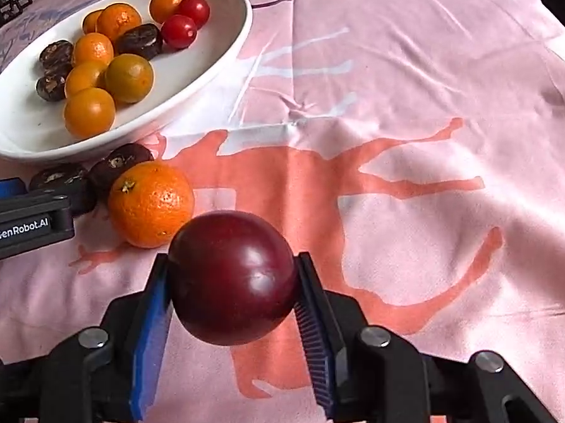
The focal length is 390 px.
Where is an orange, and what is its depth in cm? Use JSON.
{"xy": [151, 199], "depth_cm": 18.1}
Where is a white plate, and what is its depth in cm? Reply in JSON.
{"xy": [18, 125], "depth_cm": 30.2}
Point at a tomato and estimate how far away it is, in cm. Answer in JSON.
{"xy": [179, 28], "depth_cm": 30.5}
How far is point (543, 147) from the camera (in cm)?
16.8
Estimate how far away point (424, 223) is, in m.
0.164
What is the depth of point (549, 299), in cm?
11.9
